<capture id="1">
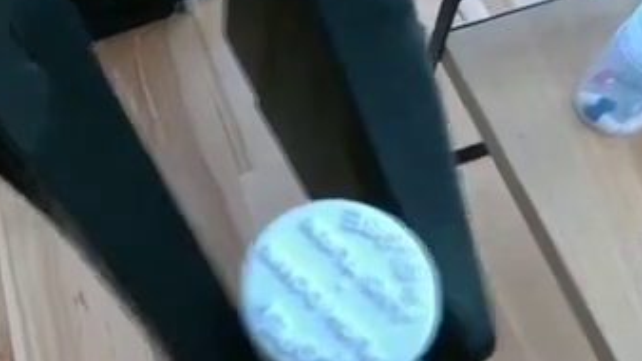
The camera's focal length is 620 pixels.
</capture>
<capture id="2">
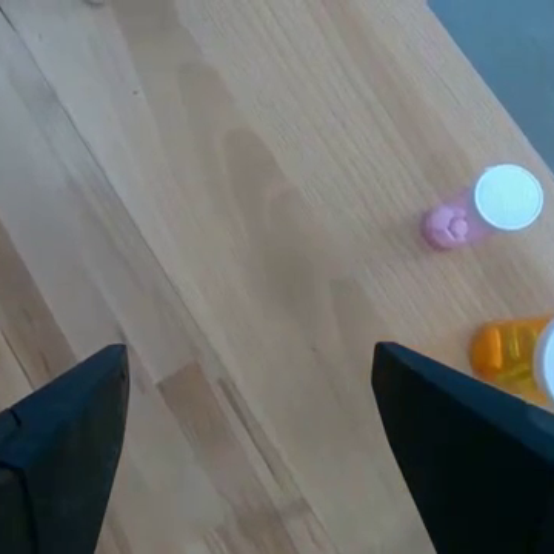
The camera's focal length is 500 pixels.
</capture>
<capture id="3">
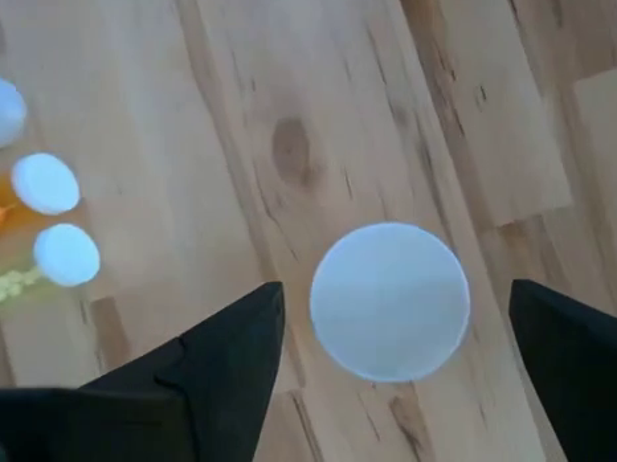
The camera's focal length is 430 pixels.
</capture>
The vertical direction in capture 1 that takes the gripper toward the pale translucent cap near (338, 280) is up.
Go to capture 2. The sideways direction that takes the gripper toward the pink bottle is right.
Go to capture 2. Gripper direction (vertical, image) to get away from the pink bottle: down.
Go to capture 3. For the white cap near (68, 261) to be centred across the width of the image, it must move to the right.
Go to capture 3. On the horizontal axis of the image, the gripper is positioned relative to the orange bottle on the right.
